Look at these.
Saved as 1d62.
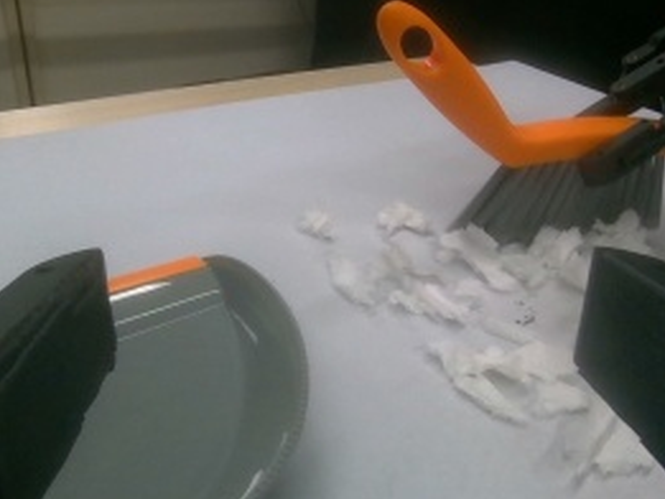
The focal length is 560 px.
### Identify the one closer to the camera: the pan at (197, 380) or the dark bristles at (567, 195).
The pan is in front.

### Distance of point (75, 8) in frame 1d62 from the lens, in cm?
That's 133 centimetres.

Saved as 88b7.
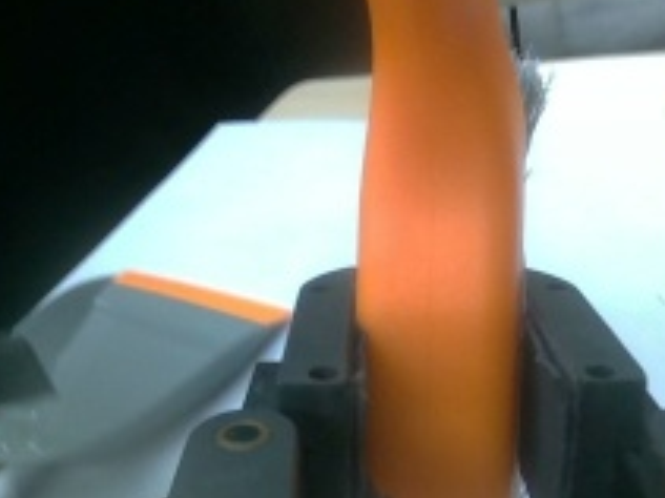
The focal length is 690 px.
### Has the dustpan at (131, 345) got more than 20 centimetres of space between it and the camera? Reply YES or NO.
YES

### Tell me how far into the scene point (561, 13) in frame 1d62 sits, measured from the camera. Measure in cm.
Close to 110 centimetres.

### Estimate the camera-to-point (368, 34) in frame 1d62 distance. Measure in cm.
That's 157 centimetres.

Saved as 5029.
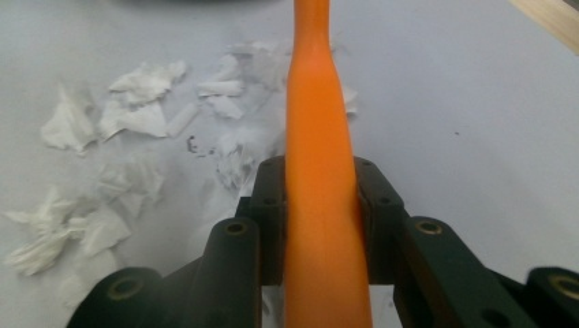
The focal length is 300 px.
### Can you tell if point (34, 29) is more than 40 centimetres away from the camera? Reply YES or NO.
NO

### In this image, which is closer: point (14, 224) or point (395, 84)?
Pretty sure it's point (14, 224).

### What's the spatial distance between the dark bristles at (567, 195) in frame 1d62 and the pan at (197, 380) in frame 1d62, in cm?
That's roughly 24 centimetres.

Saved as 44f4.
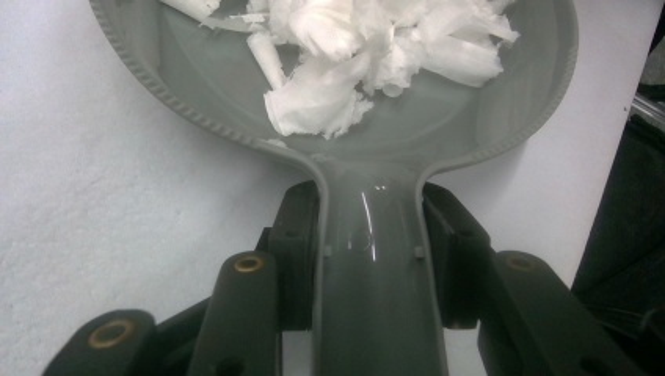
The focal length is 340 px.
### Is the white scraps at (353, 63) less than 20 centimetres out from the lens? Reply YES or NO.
YES

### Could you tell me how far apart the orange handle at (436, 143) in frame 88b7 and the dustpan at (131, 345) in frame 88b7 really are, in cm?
About 38 centimetres.

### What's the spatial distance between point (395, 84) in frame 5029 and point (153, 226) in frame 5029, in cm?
Around 18 centimetres.

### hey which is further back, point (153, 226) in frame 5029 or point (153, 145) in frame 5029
Point (153, 145) in frame 5029 lies farther out.

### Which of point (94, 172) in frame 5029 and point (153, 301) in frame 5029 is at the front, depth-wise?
It's point (153, 301) in frame 5029.

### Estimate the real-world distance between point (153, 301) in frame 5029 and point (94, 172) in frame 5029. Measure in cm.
Looks like 14 centimetres.

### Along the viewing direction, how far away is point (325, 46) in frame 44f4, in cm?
Point (325, 46) in frame 44f4 sits about 11 centimetres away.

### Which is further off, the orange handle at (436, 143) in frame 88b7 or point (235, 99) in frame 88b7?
Point (235, 99) in frame 88b7 is further away.

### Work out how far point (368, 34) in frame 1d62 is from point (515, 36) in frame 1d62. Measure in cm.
Looks like 49 centimetres.

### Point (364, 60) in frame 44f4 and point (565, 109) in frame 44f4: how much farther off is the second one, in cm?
I'd say 5 centimetres.

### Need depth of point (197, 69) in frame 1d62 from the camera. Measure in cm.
163 centimetres, roughly.

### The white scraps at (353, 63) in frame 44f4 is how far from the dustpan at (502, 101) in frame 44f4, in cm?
My estimate is 6 centimetres.

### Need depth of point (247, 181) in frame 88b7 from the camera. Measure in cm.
About 54 centimetres.

